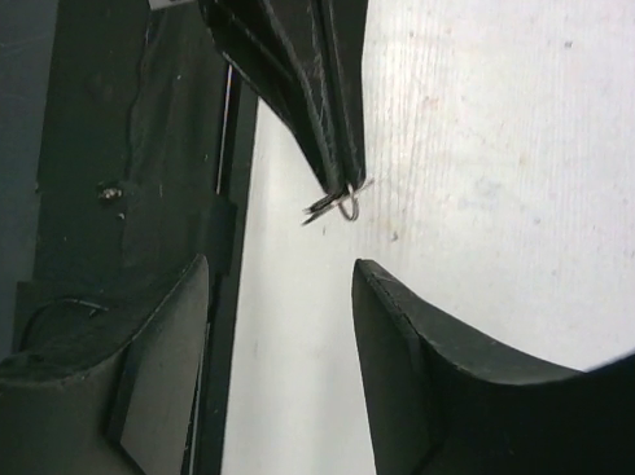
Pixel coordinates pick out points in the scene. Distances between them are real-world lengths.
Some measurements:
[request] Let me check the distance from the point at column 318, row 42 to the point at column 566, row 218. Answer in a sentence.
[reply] The point at column 318, row 42 and the point at column 566, row 218 sit about 292 mm from each other.
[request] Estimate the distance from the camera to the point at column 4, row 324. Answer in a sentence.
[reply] The camera is separated from the point at column 4, row 324 by 360 mm.
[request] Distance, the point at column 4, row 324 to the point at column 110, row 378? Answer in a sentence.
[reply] The actual distance between the point at column 4, row 324 and the point at column 110, row 378 is close to 354 mm.
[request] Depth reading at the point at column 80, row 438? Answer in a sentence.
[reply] The point at column 80, row 438 has a depth from the camera of 60 mm.
